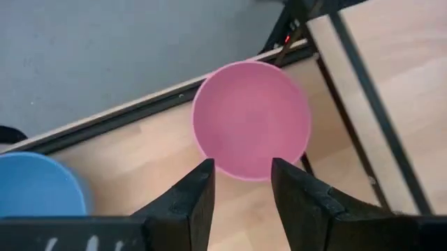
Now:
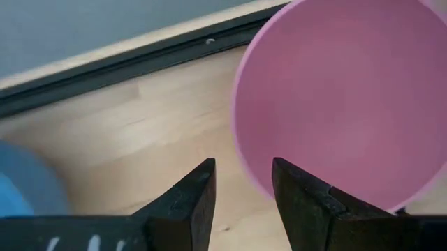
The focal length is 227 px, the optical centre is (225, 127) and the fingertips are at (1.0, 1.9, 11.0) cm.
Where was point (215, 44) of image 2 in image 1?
[183, 97]
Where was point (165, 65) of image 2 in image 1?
[154, 112]
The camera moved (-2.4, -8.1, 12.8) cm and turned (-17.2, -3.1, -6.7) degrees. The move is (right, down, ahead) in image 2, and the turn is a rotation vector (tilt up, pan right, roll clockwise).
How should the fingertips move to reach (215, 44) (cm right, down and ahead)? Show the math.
Same point in image 1: (183, 97)
Lens distortion: small
Without the rotation = (183, 97) rotated by (17.2, 3.1, 6.7) degrees = (201, 19)
Disparity in y = 19 - 44 = -25 px
Pixels from centre = 19 - 127 = -108 px
Depth = (focal length × move down - pixels from centre × move ahead) / disparity = (227 × (-8.1) - (-108) × 12.8) / (-25) = (-1838.7 - (-1382.4)) / (-25) = -456.3 / (-25) = 18.3 cm
Right of the camera = (x - centre x) × depth / focal length = (215 - 225) × 18.3 / 227 = -0.8 cm
Down from the camera = (y - centre y) × depth / focal length = (44 - 127) × 18.3 / 227 = -6.7 cm
Offset = (right, down, depth) - fingertips = (-0.8, -6.7, 18.3) - (1.0, 1.9, 11.0) = (-1.8, -8.6, 7.3) cm
If I closed now, would that point be between the fingertips? no
